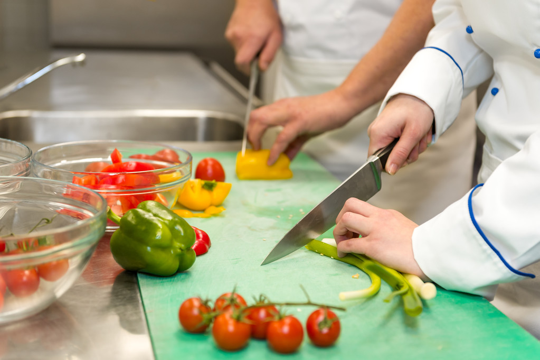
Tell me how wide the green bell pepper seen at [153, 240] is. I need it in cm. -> 7.6 cm
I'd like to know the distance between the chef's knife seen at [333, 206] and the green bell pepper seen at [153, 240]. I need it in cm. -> 24.8 cm
